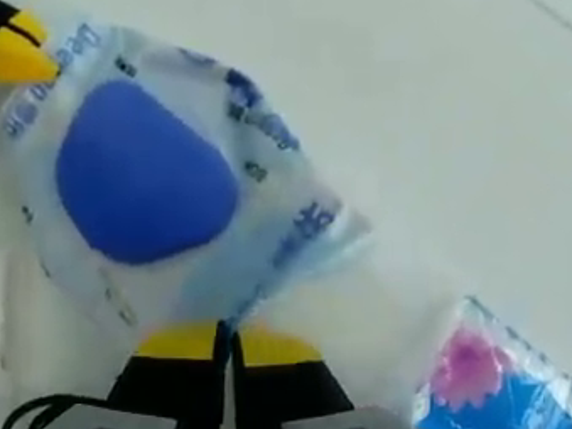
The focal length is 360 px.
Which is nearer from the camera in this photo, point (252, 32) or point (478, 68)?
point (478, 68)

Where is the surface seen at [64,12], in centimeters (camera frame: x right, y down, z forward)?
(-18.0, -16.6, 22.1)

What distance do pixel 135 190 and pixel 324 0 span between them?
155 mm

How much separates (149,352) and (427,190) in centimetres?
12.8

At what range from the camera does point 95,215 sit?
151mm

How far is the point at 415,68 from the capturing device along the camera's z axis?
169mm

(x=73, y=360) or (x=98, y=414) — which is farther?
(x=73, y=360)

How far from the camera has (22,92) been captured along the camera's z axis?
17.0 centimetres

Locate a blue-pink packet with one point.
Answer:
(512, 419)

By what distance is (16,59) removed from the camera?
0.140m

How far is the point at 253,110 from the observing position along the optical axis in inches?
6.13

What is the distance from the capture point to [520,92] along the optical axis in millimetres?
159

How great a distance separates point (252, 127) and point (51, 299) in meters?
0.137

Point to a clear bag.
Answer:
(166, 191)

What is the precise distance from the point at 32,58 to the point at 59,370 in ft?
0.562

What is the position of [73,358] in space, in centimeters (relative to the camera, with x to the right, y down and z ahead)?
(-10.1, 7.7, 14.6)

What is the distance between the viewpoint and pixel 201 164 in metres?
0.148

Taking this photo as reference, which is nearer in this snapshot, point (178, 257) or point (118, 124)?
point (178, 257)

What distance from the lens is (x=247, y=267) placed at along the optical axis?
137 millimetres
